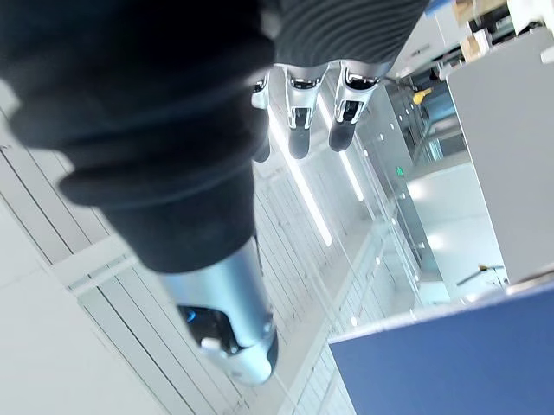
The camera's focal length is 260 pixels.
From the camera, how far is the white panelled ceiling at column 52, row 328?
1.64 metres
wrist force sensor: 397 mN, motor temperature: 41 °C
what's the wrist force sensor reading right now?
the wrist force sensor reads 397 mN.
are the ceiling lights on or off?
they're on
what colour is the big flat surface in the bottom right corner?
blue
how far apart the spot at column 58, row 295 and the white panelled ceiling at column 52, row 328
0.21 metres
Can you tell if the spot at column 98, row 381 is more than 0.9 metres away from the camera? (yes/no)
yes
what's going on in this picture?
a tilted view from a robot's wrist shows its dark and silver fingers in front of a bright indoor space with a white ceiling, strip lights and a flat blue surface in the lower right corner.
